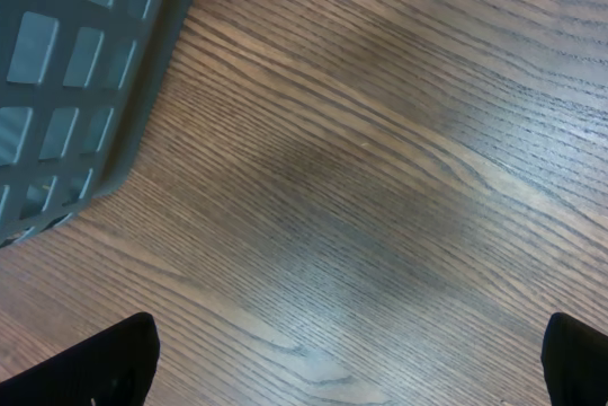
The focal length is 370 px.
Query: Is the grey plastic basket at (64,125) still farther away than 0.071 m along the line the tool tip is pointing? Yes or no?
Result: yes
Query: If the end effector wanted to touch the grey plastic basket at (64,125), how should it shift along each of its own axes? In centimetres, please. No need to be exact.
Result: 14 cm left, then 3 cm up, then 11 cm forward
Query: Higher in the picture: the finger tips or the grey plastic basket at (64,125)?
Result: the grey plastic basket at (64,125)
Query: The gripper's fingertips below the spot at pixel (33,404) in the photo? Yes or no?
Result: no
